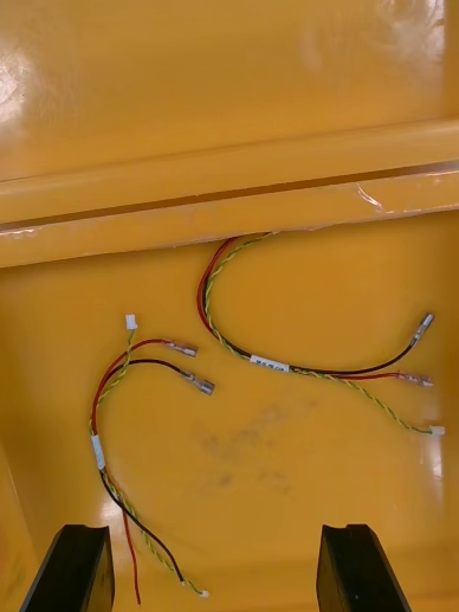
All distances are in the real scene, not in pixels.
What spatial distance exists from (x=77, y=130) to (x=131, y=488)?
217 mm

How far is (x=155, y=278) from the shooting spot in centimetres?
26.1

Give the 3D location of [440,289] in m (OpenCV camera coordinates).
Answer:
(0.119, -0.009, 0.265)

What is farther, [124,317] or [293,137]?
[124,317]

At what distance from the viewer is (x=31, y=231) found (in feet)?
0.613

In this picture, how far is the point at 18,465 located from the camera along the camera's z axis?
0.293m

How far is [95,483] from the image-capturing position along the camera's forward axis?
297 mm

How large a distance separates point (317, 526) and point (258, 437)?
79mm

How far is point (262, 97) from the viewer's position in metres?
0.234

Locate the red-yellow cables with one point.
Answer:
(298, 371)

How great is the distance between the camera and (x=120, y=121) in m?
0.236

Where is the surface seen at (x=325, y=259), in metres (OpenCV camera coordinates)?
(0.053, -0.025, 0.259)

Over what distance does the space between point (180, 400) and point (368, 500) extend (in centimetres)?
14.0

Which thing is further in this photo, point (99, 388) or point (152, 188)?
point (99, 388)

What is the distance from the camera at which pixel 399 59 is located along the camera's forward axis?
231mm

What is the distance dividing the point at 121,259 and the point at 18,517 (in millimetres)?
187

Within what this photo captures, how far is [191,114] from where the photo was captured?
0.235 metres

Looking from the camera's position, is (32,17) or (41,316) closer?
(32,17)
